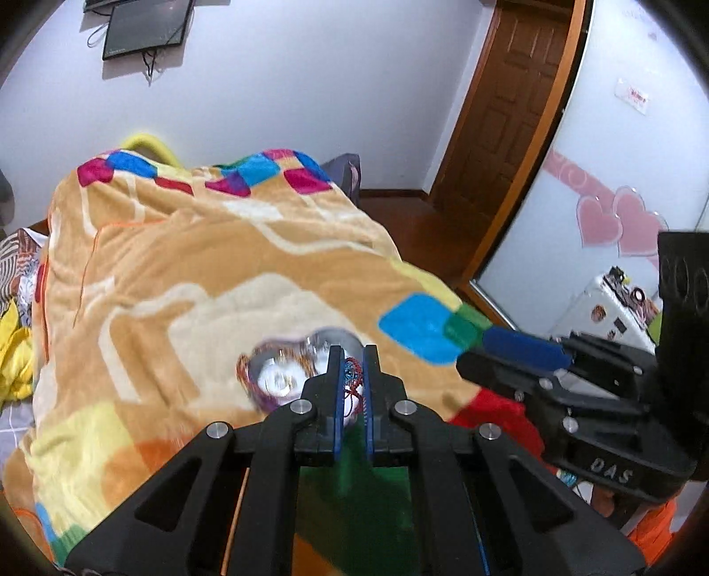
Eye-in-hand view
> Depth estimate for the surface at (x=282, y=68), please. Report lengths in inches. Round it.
Looks like 39 inches.
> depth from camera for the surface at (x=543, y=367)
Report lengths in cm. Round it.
12 centimeters, roughly.
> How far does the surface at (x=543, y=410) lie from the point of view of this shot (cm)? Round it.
8 centimeters or so.
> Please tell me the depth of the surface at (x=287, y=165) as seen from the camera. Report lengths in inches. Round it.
Somewhere near 27 inches.
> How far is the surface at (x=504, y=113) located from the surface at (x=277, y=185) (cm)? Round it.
Approximately 165 centimeters.
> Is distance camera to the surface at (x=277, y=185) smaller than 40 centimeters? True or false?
False
